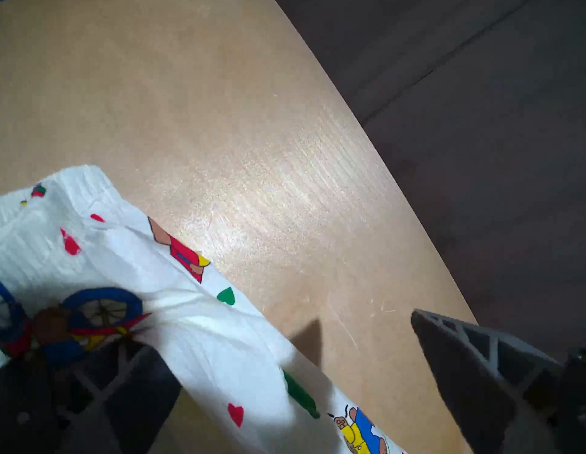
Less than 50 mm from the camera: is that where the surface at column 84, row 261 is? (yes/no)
no
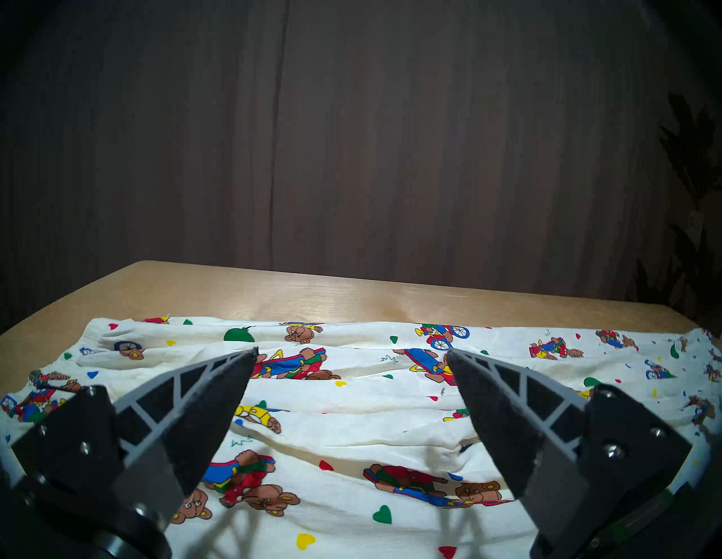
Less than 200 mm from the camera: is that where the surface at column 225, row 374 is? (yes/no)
yes
